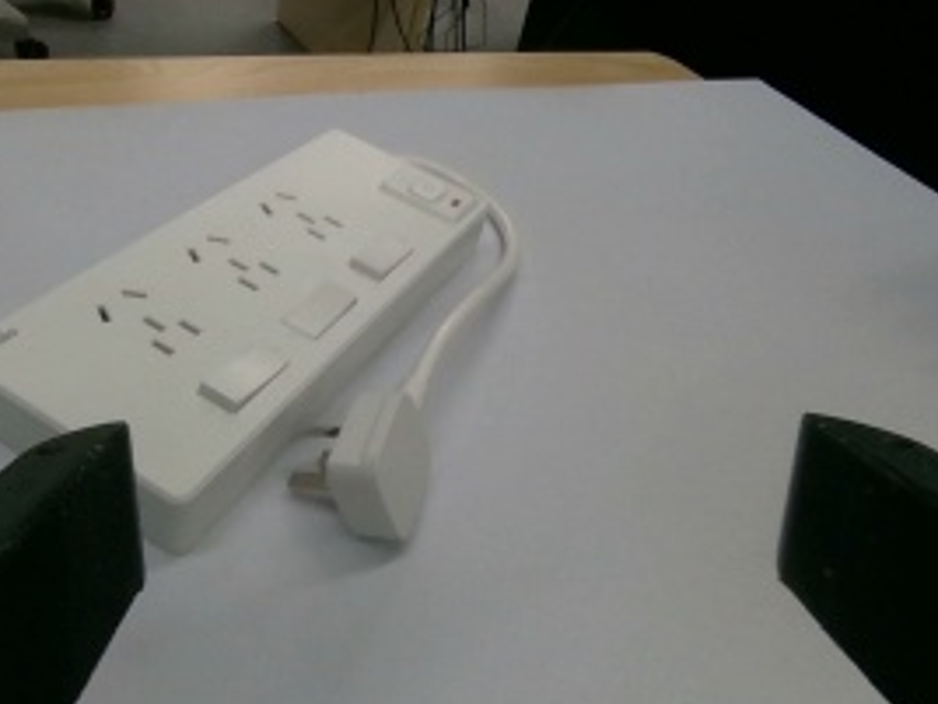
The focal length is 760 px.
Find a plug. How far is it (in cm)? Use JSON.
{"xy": [369, 474], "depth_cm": 20.9}
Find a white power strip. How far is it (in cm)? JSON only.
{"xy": [204, 337], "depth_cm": 24.3}
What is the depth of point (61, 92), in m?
0.417
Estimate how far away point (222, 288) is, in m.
0.261
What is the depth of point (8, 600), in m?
0.069
